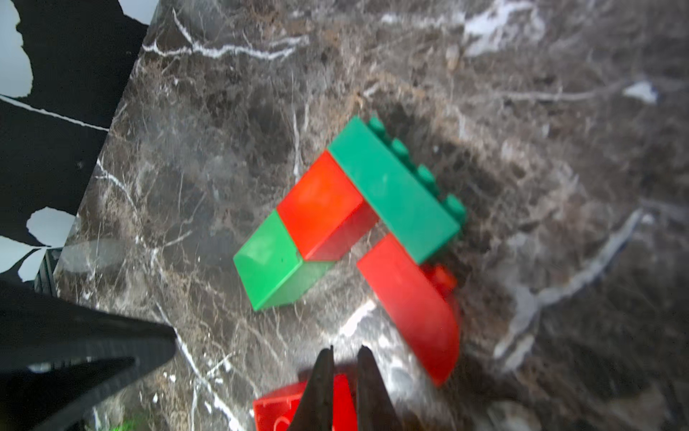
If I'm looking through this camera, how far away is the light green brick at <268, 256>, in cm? 12.0 cm
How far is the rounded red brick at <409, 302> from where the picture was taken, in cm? 8.7 cm
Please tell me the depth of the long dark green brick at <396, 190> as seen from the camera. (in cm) 9.3 cm
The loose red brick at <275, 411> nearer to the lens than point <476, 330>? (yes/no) no
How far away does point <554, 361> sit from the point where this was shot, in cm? 9.0 cm
